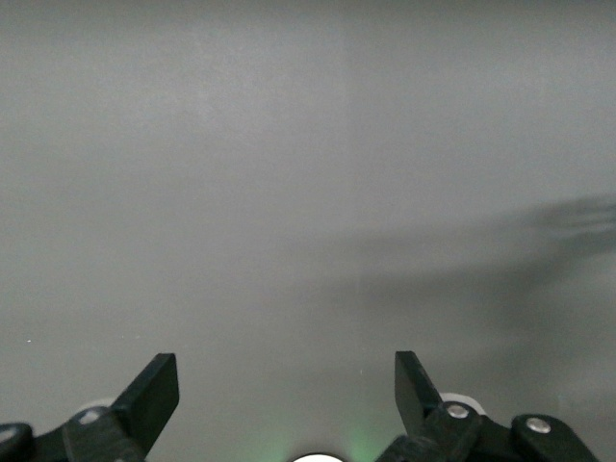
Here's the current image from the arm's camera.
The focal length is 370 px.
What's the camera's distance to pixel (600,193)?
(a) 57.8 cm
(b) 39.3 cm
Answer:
(a)
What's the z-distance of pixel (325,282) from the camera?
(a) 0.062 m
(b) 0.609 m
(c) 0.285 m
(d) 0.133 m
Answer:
(b)
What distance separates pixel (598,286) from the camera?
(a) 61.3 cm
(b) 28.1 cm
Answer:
(a)
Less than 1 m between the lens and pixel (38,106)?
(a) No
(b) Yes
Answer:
(b)
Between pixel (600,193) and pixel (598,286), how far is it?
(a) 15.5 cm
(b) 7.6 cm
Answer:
(a)
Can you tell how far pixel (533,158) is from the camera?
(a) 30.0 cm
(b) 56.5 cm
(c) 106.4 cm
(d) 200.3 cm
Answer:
(b)
